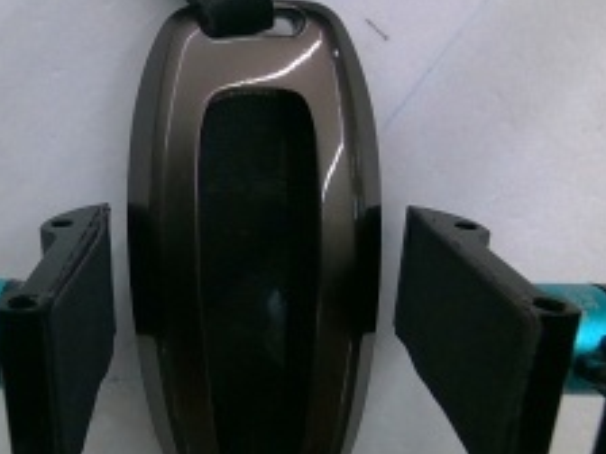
From the viewpoint of this photo, the key fob at pixel <250, 263> is 4 inches away.
Seen from the camera, pixel <196, 106> lies at a depth of 3 inches.
From the look of it, pixel <280, 41> is 3 inches from the camera.
Measured from the camera, pixel <493, 149> is 4 inches away.
The distance from the camera to pixel <25, 222> is 4 inches.
Relative to the camera, pixel <139, 6> sits at a depth of 4 inches.
Pixel <334, 114> and the key fob at pixel <250, 263> sit about 1 inch from each other.
